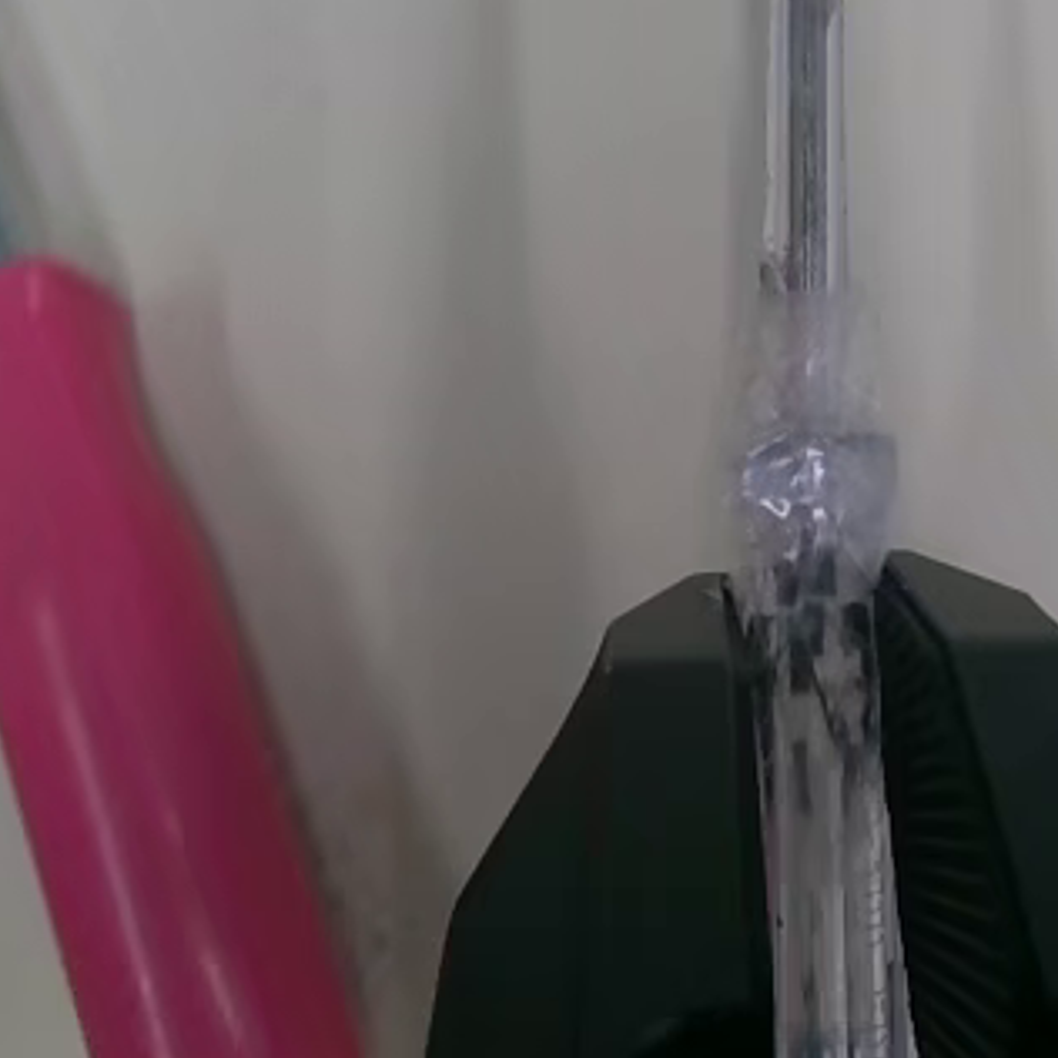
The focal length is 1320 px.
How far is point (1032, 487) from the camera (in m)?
0.136
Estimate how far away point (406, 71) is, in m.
0.147
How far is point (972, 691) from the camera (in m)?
0.073
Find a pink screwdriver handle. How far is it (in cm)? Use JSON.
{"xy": [209, 992], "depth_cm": 12.1}
